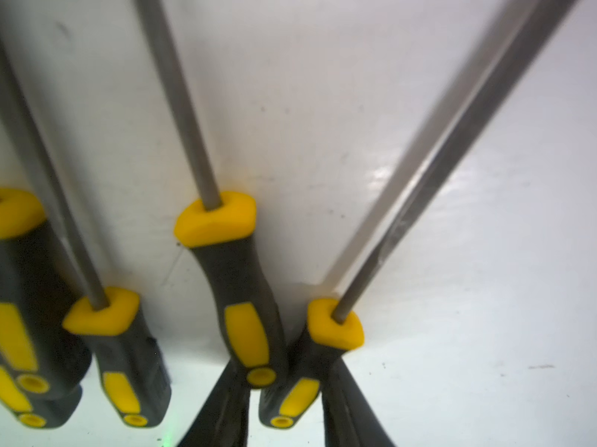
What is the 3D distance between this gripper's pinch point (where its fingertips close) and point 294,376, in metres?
0.018

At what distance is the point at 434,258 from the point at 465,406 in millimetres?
97

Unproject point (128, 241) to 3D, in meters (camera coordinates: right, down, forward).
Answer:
(-0.043, 0.004, 0.062)

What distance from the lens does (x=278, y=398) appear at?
85 millimetres

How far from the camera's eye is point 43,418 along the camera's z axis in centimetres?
8.3

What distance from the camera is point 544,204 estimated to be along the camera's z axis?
0.060 metres

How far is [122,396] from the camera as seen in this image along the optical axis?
0.078 metres

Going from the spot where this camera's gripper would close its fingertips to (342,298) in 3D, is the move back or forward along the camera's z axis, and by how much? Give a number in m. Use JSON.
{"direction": "back", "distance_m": 0.022}

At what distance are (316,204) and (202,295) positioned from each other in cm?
4.4

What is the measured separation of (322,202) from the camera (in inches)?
2.28

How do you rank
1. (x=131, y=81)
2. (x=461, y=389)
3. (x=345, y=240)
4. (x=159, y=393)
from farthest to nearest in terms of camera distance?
1. (x=461, y=389)
2. (x=159, y=393)
3. (x=345, y=240)
4. (x=131, y=81)

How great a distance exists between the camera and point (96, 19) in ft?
0.124

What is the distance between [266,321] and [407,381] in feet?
0.251

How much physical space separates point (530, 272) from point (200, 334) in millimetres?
101

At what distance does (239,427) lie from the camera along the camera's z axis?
7.6cm

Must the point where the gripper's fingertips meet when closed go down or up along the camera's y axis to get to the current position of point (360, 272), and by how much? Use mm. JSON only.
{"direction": "up", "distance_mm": 37}

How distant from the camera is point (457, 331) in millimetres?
87

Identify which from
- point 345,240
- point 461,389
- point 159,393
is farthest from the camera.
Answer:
point 461,389

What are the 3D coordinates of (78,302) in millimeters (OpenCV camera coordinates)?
(-61, 20, 67)

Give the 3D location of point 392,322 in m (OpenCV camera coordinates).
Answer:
(0.031, 0.030, 0.084)

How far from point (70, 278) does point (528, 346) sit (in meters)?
0.149

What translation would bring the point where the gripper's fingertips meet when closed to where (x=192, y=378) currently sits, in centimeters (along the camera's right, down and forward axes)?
(-3.9, 1.0, 0.5)

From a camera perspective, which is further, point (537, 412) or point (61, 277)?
point (537, 412)

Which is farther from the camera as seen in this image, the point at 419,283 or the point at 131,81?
the point at 419,283

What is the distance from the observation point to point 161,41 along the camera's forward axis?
3.9cm

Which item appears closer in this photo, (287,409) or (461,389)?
(287,409)
